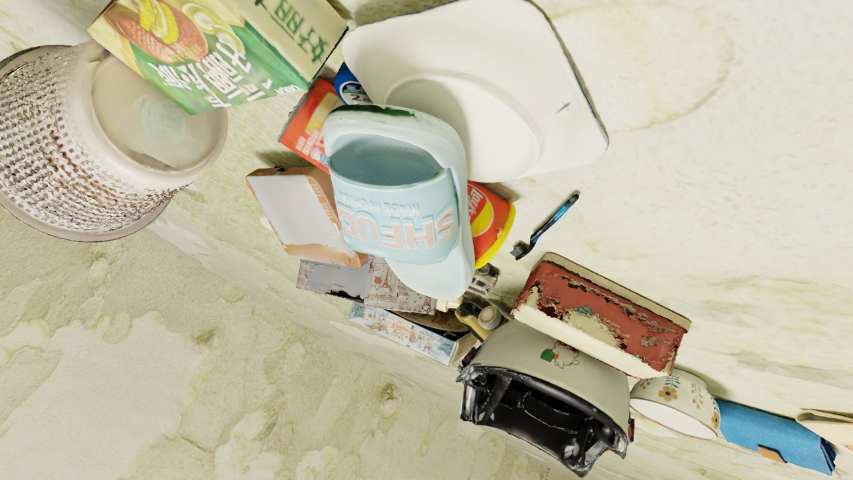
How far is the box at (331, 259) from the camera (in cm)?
80.8
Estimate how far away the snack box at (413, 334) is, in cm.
101.2
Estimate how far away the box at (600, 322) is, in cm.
65.6
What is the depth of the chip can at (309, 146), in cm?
55.1
